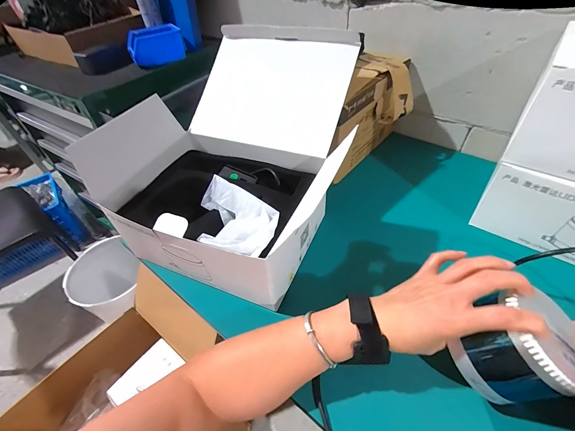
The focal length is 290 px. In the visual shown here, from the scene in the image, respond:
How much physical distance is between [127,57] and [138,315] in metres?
0.78

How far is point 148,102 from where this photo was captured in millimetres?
466

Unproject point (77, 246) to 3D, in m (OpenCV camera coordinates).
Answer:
(-1.095, 0.163, 1.496)

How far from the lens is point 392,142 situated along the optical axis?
0.70 metres

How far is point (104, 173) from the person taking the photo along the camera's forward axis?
40.2cm

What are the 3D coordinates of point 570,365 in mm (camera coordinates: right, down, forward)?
(246, 130, 250)

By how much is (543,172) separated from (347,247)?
0.28 metres

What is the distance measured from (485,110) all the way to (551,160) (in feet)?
0.82

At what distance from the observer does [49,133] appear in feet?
3.75

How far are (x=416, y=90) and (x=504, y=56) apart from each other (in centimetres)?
15.4

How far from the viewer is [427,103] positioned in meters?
0.62

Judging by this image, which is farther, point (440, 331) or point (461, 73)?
point (461, 73)

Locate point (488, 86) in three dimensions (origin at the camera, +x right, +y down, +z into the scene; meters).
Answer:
(0.377, -0.243, 0.540)

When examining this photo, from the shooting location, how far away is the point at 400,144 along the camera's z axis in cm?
69.9

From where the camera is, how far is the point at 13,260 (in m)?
1.40

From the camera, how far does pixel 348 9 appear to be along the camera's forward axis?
609 millimetres

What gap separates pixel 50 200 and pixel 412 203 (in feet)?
5.86

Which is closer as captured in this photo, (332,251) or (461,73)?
(332,251)

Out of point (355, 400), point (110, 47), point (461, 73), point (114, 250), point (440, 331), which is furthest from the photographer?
point (114, 250)

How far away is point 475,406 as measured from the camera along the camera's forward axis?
1.018 ft

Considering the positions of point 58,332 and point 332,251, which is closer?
point 332,251

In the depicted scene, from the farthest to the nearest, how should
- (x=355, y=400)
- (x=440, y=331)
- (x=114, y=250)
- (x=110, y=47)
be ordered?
(x=114, y=250)
(x=110, y=47)
(x=355, y=400)
(x=440, y=331)

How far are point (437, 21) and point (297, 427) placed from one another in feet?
3.73
